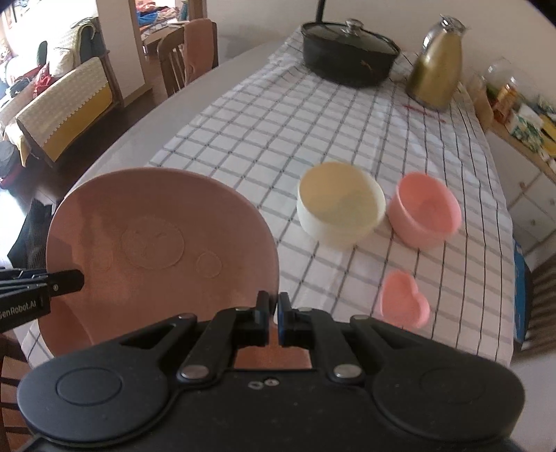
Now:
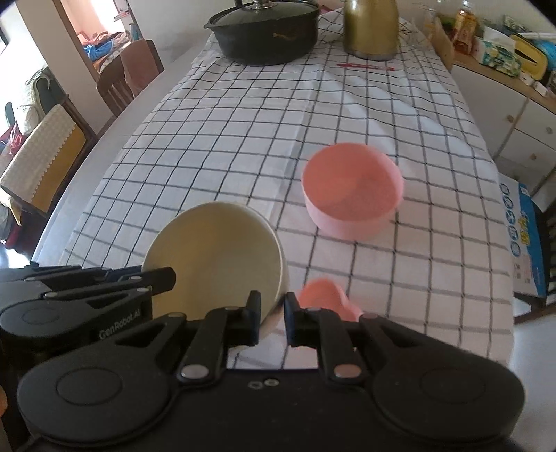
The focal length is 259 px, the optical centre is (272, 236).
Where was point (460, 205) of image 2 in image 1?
[486, 243]
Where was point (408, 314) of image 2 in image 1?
[450, 312]
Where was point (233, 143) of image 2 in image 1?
[321, 145]
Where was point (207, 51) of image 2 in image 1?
[283, 53]
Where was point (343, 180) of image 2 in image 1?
[414, 202]
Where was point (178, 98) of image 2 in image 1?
[261, 87]
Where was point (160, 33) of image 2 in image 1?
[228, 21]
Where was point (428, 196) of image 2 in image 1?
[466, 231]
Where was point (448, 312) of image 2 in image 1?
[473, 317]
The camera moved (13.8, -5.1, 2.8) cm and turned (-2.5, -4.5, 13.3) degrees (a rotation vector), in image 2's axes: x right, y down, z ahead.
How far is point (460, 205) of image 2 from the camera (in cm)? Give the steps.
Match in image 1: (486, 243)
Lens distortion: too large to triangulate
Depth ≈ 28.2 cm
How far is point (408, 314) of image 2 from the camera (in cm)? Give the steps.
Match in image 1: (450, 312)
Lens distortion: too large to triangulate
Depth ≈ 23.7 cm
